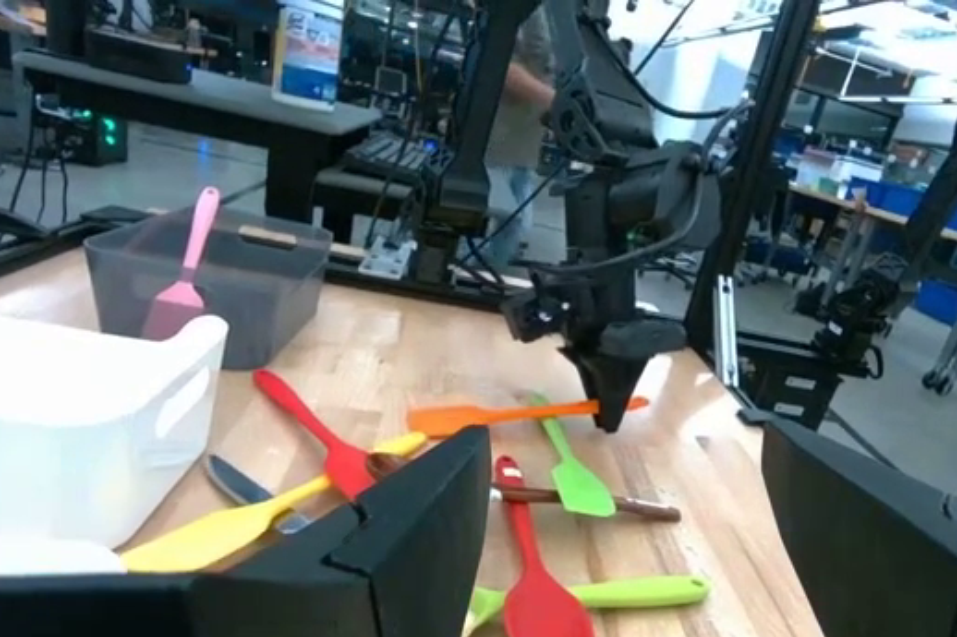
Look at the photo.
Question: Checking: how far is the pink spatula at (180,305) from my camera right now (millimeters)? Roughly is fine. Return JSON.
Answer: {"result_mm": 439}

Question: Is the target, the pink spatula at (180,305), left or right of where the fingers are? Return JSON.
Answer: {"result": "left"}

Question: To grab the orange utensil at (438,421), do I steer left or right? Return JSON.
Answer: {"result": "left"}

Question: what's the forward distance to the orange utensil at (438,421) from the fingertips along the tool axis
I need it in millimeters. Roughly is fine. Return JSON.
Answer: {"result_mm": 322}

